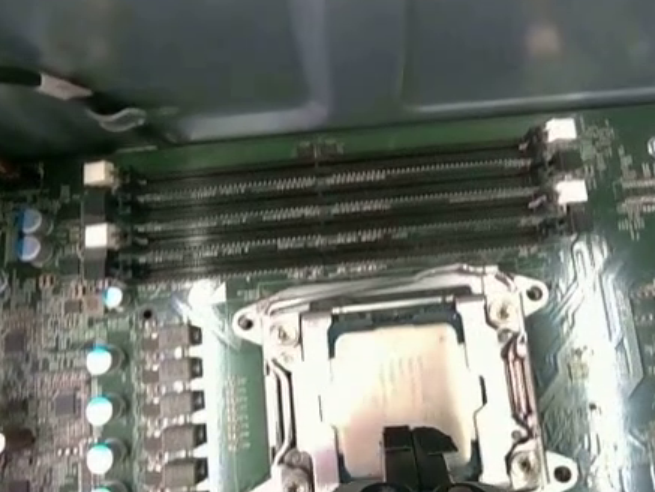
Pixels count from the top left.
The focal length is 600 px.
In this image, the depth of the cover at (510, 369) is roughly 18.3 cm.
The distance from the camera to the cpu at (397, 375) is 18.3 cm.
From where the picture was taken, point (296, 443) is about 18.5 cm away.
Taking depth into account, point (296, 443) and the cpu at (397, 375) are 3.7 cm apart.
